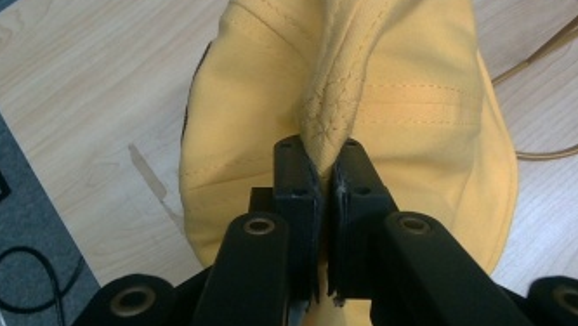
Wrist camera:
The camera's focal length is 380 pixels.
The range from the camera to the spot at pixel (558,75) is 30.3 cm.
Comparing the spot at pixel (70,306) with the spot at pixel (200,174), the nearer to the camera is the spot at pixel (200,174).
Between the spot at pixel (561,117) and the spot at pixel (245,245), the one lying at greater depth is the spot at pixel (561,117).
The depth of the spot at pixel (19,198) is 94.6 cm.
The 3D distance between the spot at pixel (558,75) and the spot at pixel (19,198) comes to 112.6 cm.
